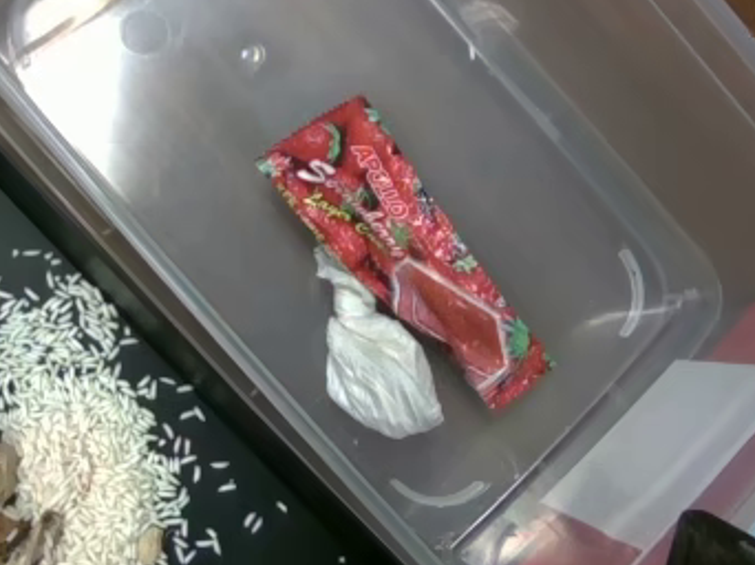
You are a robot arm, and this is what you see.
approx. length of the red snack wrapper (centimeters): 13.5
